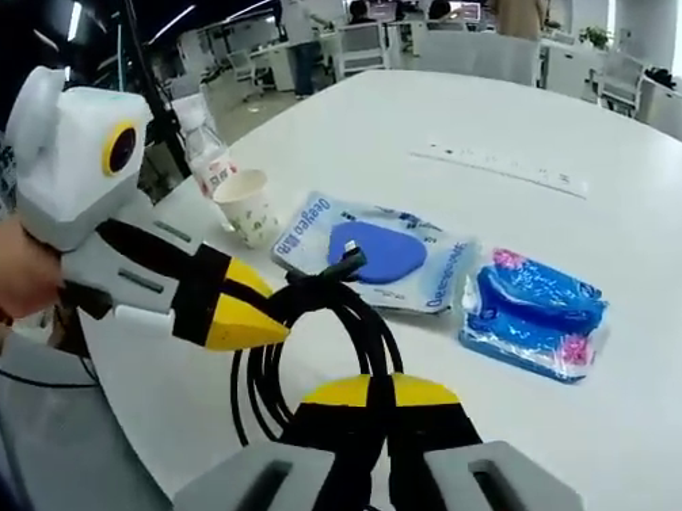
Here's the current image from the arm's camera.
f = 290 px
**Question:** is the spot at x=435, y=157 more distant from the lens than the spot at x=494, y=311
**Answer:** yes

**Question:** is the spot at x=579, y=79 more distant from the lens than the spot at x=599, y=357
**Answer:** yes

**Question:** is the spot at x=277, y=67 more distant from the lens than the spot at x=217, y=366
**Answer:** yes

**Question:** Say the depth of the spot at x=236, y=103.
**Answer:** roughly 394.7 cm

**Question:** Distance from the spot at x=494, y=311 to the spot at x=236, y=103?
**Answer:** roughly 485.3 cm

